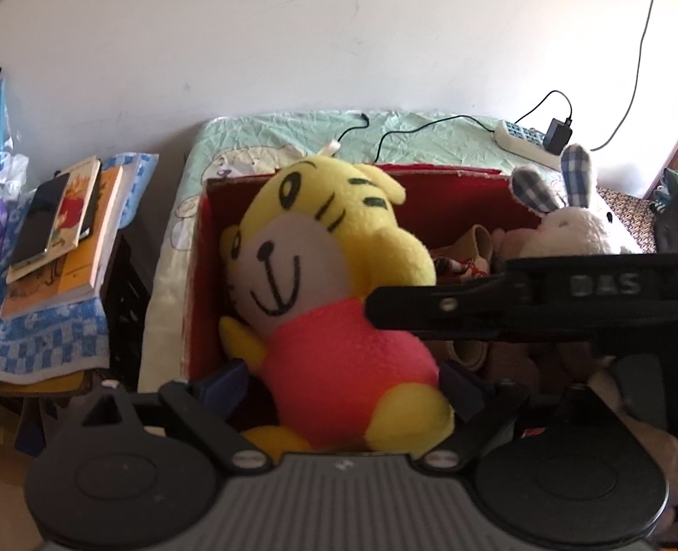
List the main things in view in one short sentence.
A yellow tiger plush and a white rabbit plush in a red box, a power strip, a stack of books and a black gripper are in view.
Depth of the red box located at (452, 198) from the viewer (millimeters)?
254 mm
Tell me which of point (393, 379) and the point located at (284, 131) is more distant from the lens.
the point located at (284, 131)
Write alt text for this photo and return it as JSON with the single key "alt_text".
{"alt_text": "A black gripper in front of a yellow tiger plush sitting in a red box, with a white rabbit plush beside it."}
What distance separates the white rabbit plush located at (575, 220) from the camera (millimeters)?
163 mm
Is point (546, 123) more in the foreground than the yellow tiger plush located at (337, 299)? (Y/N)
N
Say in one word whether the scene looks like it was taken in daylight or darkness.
Daylight
